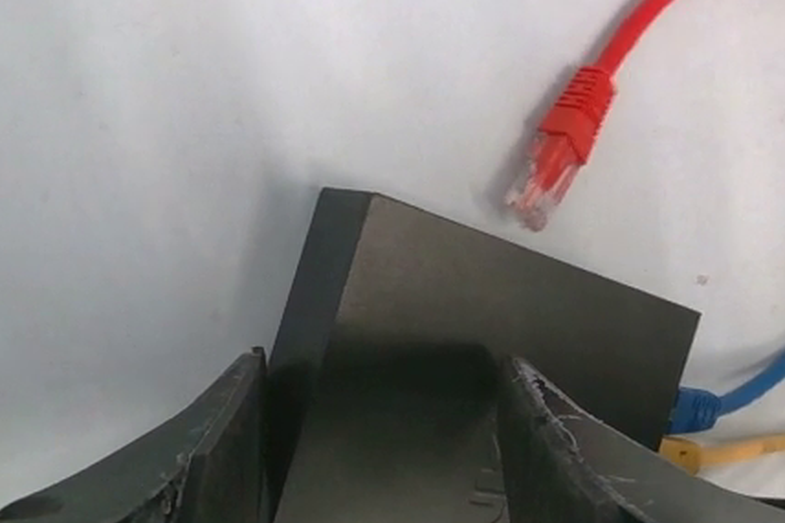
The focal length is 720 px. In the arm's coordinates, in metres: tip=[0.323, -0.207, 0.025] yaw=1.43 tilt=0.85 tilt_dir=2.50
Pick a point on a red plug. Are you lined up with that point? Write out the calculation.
Red plug: pixel (565, 138)
Going straight down, the gripper lands at: (389, 377)
Gap right in the picture ≈ 0.052 m
Gap up in the picture ≈ 0.050 m
Picture right, in the arm's axes = (cos(yaw), sin(yaw)) = (cos(1.43), sin(1.43)) = (0.140, 0.990)
Picture up, in the arm's axes = (-sin(yaw), cos(yaw)) = (-0.990, 0.140)
Move = gap right × picture right + gap up × picture up = 0.052 × (0.140, 0.990) + 0.050 × (-0.990, 0.140) = (-0.042, 0.058) m
New position = tip + move = (0.323, -0.207) + (-0.042, 0.058) = (0.281, -0.149) m
Length of the move = √((-0.042)² + 0.058²) = 0.072 m
Lined up (within 0.02 m)? 0.072 ≥ 0.02, so no
